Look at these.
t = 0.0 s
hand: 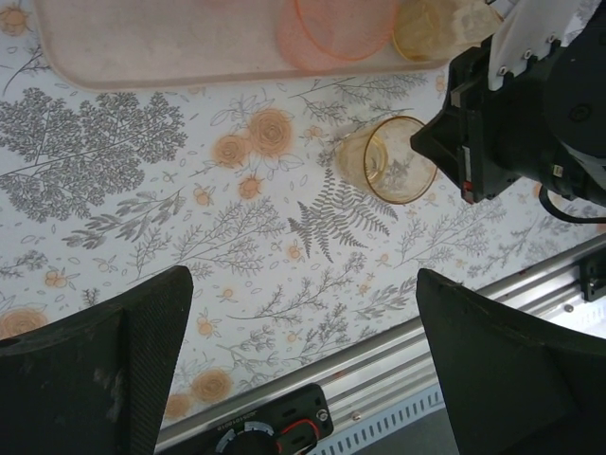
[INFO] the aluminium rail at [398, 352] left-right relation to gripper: Right.
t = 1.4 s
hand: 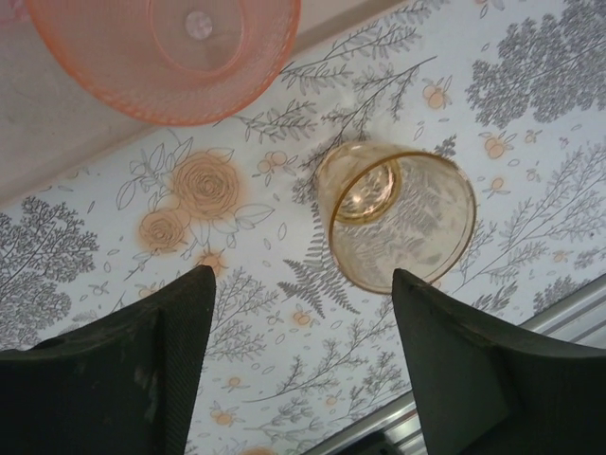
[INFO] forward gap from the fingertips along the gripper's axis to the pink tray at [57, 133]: 0.09 meters.
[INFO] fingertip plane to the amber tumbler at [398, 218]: 0.09 meters.
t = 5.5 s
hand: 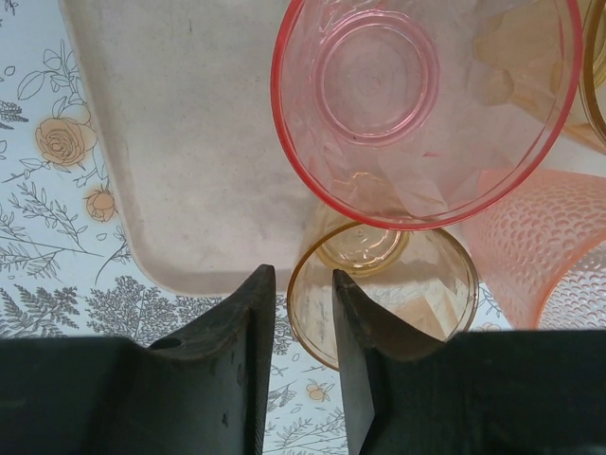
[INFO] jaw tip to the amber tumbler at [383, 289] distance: 0.10 meters.
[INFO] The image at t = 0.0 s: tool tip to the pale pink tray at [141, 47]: 0.27 meters.
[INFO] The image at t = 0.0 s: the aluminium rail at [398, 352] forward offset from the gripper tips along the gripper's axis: 0.10 meters.
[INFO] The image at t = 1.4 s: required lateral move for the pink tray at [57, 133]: Left.
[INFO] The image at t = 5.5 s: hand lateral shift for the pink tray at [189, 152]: Left: 0.06 meters.
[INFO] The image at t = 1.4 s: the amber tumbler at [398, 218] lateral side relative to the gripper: Right.
